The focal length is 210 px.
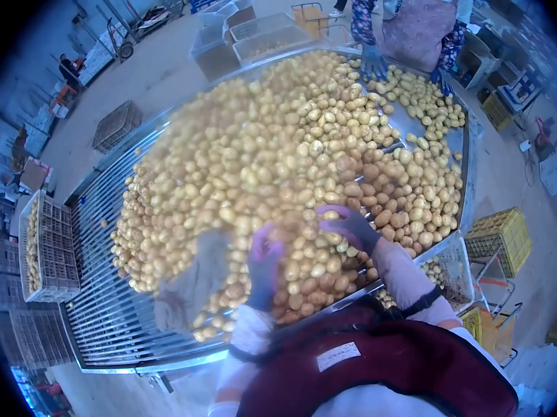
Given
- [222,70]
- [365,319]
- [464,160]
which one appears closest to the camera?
[365,319]

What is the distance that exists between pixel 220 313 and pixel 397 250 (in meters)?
0.504

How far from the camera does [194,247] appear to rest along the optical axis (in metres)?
0.590

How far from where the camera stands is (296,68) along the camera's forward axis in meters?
0.673

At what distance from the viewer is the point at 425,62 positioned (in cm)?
62.1

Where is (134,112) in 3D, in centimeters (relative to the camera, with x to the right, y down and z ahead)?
(-122.3, -81.0, 136.4)

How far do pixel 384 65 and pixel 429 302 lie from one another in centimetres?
87.2

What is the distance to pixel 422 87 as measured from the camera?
0.670 meters

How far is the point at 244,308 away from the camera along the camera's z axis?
1.238 feet

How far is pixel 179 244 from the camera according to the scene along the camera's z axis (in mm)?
617

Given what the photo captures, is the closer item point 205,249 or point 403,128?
point 205,249

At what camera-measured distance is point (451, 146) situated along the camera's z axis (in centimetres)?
60.2

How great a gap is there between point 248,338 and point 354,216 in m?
0.344

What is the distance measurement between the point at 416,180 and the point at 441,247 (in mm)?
219

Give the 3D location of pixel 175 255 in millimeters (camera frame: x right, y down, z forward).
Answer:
(-334, 149, 618)

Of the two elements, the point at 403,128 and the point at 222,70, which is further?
the point at 222,70

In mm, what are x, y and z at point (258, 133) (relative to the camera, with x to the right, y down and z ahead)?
(-63, -236, 641)

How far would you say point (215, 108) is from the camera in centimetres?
64.8

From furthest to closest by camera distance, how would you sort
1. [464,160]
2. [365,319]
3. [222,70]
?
[222,70] > [464,160] > [365,319]

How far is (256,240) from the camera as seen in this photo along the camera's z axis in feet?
1.415

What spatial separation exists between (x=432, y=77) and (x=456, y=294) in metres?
1.043

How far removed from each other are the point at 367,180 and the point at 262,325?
1.596 ft
